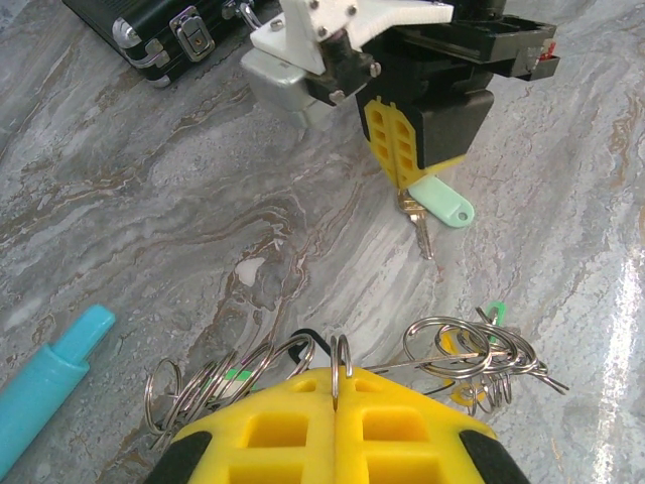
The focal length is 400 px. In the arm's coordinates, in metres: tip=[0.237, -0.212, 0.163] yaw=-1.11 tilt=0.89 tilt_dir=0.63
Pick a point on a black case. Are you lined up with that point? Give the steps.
Black case: at (162, 35)
Spot straight below the gripper: (386, 408)
Gap right in the image ≈ -0.158 m
Gap up in the image ≈ 0.276 m
Image right, in the arm's axes = (cos(yaw), sin(yaw)) = (cos(-1.11), sin(-1.11)) = (0.445, -0.896)
Image up, in the arm's axes = (-sin(yaw), cos(yaw)) = (0.896, 0.445)
Move = gap right · image right + gap up · image up = -0.158 · (0.445, -0.896) + 0.276 · (0.896, 0.445) = (0.177, 0.264) m
New position = tip + move = (0.237, -0.212) + (0.177, 0.264) = (0.414, 0.052) m
Distance to move = √(0.177² + 0.264²) = 0.318 m
Lined up (within 0.02 m)? 0.318 ≥ 0.02, so no
